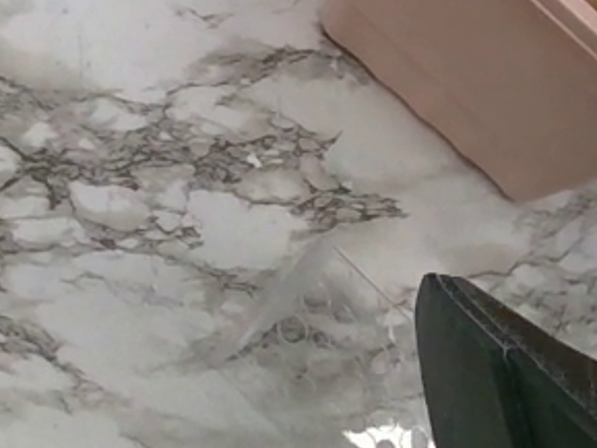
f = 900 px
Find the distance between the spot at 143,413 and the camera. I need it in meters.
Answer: 0.400 meters or so.
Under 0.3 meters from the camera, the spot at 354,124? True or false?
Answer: false
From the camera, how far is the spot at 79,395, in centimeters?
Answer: It's roughly 39.0 centimeters from the lens.
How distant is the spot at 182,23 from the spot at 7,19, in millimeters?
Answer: ~95 millimeters
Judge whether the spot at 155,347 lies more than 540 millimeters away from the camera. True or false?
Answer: false
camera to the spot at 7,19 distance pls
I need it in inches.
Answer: 17.2 inches, roughly.
